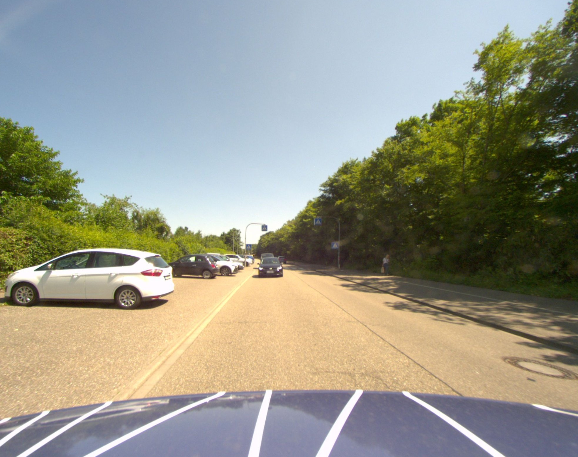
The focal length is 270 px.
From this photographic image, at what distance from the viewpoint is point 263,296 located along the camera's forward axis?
34.6 feet

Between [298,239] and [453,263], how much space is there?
50838 millimetres

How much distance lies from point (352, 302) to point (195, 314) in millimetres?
5478

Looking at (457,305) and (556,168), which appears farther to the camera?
(556,168)

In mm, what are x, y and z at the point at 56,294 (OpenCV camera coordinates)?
(-6044, 1702, 6321)

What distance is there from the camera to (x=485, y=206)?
647 inches

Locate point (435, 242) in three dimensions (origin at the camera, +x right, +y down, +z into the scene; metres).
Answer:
(11.27, 1.26, 21.85)

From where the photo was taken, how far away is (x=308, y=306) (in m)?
8.43

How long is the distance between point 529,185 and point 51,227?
23184 millimetres

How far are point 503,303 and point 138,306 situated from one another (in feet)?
38.1

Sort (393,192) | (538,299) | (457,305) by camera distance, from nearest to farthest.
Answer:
(457,305), (538,299), (393,192)

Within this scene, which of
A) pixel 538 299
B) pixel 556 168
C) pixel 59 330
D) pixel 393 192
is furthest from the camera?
pixel 393 192

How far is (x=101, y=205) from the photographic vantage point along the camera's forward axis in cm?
2765

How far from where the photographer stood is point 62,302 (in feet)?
20.8

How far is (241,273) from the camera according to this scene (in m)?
24.2

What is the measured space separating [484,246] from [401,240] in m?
9.91

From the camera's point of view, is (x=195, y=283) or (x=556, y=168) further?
(x=556, y=168)

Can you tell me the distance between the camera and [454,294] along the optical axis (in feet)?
38.0

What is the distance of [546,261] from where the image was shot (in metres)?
11.2

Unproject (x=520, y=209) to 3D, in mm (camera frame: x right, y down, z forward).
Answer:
(12457, -902, 15745)

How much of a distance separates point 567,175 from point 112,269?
20286 millimetres

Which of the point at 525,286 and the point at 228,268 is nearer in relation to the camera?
the point at 525,286

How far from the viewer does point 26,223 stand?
379 inches
